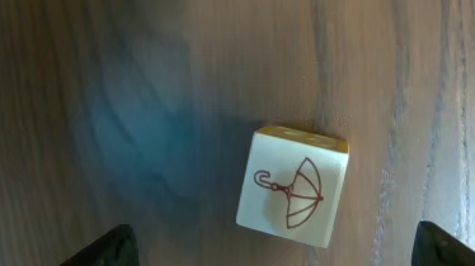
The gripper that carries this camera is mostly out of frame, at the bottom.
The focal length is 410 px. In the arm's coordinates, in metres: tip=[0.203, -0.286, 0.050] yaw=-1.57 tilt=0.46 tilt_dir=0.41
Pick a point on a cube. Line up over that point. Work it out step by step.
Cube: at (299, 160)
Spot straight below the gripper: (287, 223)
Gap right in the picture ~ 0.003 m
Gap up in the picture ~ 0.019 m
Picture right, in the arm's axes = (cos(yaw), sin(yaw)) = (cos(-1.57), sin(-1.57)) = (0.001, -1.000)
Picture up, in the arm's axes = (-sin(yaw), cos(yaw)) = (1.000, 0.001)
Move = gap right * picture right + gap up * picture up = 0.003 * (0.001, -1.000) + 0.019 * (1.000, 0.001) = (0.019, -0.003) m
Target = tip + move = (0.203, -0.286) + (0.019, -0.003) = (0.222, -0.289) m
Length of the move = sqrt(0.019**2 + (-0.003)**2) = 0.019 m
Lined up before the move (within 0.02 m)? 0.019 < 0.02, so yes
